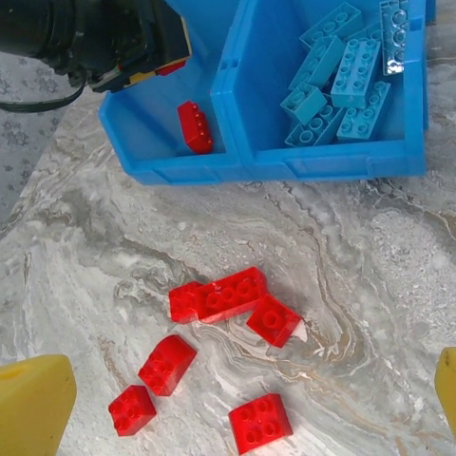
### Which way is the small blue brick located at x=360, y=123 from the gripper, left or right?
Right

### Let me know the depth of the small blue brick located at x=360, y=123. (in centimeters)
34 centimetres

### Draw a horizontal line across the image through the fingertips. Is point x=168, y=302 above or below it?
Above

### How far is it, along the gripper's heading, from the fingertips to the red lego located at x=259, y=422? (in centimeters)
12 centimetres

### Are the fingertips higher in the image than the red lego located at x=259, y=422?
Yes

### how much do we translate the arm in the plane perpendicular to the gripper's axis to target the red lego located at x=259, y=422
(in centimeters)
Right 1 centimetre; down 18 centimetres

